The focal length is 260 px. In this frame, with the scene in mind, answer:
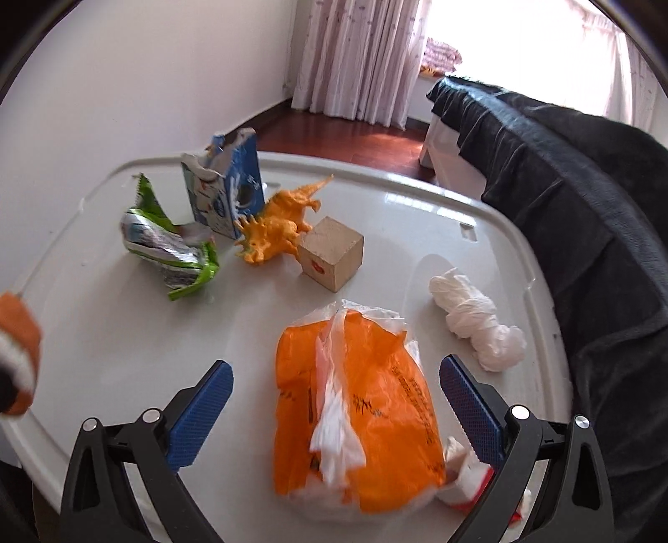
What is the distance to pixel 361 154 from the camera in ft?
3.755

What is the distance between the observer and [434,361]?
0.544 ft

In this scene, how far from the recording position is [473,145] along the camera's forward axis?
467 millimetres

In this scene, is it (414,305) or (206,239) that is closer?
(206,239)

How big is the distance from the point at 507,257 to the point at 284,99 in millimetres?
1839

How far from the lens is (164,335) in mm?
148

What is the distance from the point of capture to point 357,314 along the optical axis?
0.133 m

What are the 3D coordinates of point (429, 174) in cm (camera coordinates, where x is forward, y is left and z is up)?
(111.7, -45.8, 57.2)

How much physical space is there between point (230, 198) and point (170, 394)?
0.142 m

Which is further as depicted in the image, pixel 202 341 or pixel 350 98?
pixel 350 98

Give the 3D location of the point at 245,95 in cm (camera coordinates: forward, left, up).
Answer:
(96.3, 46.0, 98.4)

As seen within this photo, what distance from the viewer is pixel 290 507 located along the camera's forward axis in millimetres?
99

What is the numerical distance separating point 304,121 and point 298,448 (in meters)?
1.732

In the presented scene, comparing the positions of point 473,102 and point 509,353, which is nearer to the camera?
point 509,353

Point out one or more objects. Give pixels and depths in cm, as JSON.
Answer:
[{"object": "wooden block", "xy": [331, 252], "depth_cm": 17.0}, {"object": "orange toy dinosaur", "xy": [279, 230], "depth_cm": 17.8}, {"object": "orange plastic bag", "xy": [375, 396], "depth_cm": 11.1}, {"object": "white tissue wad", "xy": [476, 321], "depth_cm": 15.8}, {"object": "green wrapper", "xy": [166, 247], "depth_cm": 14.2}, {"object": "torn milk carton", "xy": [225, 192], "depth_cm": 16.3}]

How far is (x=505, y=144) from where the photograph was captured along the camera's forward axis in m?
0.334

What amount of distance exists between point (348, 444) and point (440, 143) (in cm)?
110.9

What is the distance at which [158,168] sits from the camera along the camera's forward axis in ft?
0.886
